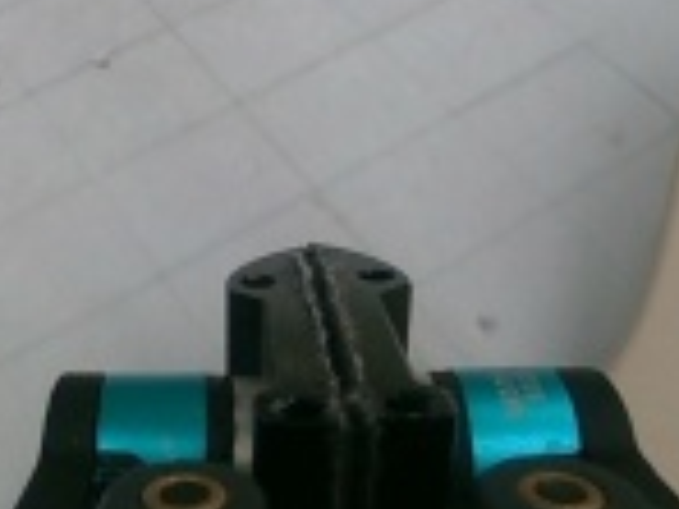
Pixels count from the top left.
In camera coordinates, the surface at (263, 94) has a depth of 14.4cm.
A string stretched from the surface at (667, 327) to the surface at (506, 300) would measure 1.9cm.
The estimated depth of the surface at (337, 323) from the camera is 8.4cm.
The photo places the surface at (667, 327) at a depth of 11.6cm.
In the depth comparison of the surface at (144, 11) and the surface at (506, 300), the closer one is the surface at (506, 300).
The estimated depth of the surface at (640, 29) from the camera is 15.4cm.
